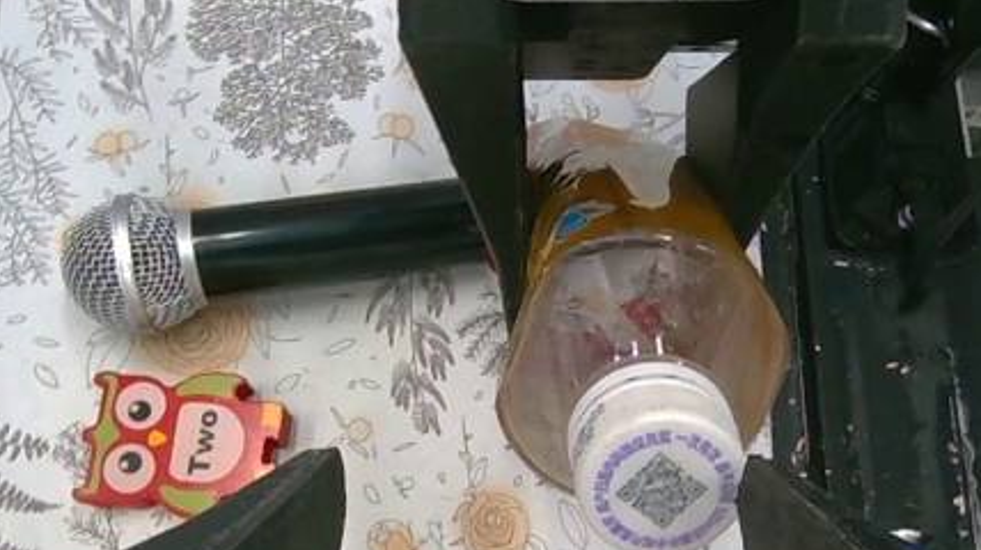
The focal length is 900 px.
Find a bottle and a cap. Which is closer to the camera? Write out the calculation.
Bottle: pixel (647, 349), depth ≈ 17.2 cm
Cap: pixel (656, 452), depth ≈ 14.7 cm
Comparison: 14.7 < 17.2
Closer to the camera: cap
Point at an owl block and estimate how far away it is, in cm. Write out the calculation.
Pixel: (184, 445)
Opposite edges: (87, 429), (273, 454)
Apparent size = √((273 - 87)² + (454 - 429)²) = 188 px
True size ≈ 6.6 cm
Depth = focal length · true size / apparent size = 900 · 6.6 / 188 = 31.6 cm
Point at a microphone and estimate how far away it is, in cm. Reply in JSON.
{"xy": [143, 262], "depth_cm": 30.9}
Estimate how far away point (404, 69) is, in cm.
39.6
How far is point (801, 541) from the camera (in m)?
0.12
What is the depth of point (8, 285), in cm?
34.9
